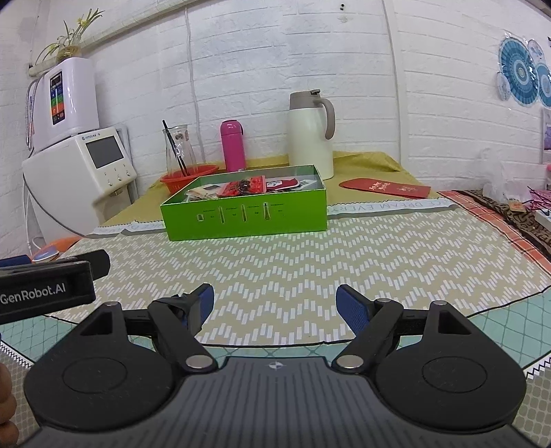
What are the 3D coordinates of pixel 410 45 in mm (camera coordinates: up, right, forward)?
(600, 451, 620)

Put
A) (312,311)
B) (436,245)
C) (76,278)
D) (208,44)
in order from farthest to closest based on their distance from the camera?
(208,44) → (436,245) → (312,311) → (76,278)

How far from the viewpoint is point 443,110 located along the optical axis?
27.51 inches

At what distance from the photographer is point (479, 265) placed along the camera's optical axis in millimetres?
256

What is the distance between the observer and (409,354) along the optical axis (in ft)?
0.173

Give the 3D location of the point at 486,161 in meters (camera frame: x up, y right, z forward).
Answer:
(0.249, 0.832, 0.743)

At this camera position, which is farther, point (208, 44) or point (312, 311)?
point (208, 44)

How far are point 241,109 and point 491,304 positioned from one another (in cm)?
80.2

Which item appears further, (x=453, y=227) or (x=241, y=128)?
(x=241, y=128)

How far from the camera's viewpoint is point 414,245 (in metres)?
0.329

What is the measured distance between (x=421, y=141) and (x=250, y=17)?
0.712 metres

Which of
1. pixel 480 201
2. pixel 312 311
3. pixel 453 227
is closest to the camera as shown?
pixel 312 311

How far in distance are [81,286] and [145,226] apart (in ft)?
1.533

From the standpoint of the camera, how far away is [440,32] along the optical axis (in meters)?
0.578

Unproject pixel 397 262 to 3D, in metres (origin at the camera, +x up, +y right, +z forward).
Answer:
(-0.049, 0.155, 0.300)

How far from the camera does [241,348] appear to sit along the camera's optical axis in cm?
21.1

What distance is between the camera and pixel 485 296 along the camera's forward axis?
206 mm

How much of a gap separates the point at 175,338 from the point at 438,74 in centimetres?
99.7

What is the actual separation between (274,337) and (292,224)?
214 mm

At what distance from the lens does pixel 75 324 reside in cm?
23.5

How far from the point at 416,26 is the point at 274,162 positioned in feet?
2.364

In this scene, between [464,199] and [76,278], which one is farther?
[464,199]

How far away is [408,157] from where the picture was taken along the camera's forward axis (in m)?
0.780
